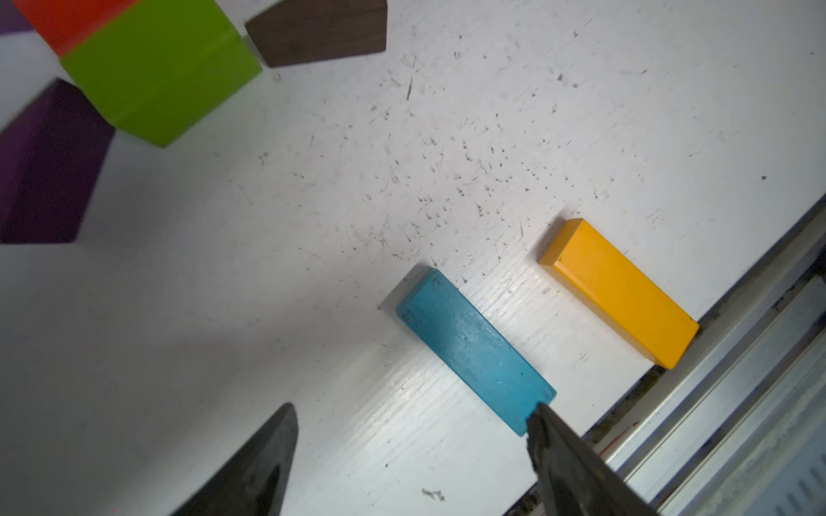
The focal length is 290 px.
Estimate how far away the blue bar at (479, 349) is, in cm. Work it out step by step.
Actual size ≈ 2.9 cm
Edges: (456, 373), (498, 331)
Apparent size = √((498 - 456)² + (373 - 331)²) = 59 px
Distance = focal length × actual size / apparent size = 290 × 2.9 / 59 = 14.3 cm
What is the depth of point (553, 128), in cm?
16.4
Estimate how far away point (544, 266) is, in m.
0.161
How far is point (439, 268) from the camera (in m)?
0.158
